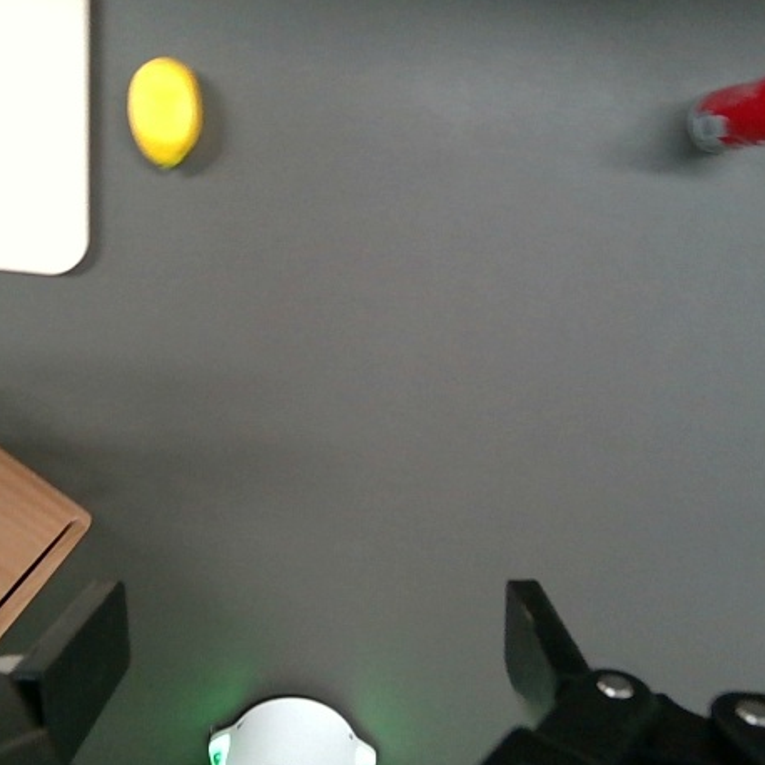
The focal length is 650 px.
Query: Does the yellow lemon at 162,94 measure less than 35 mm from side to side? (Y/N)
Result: N.
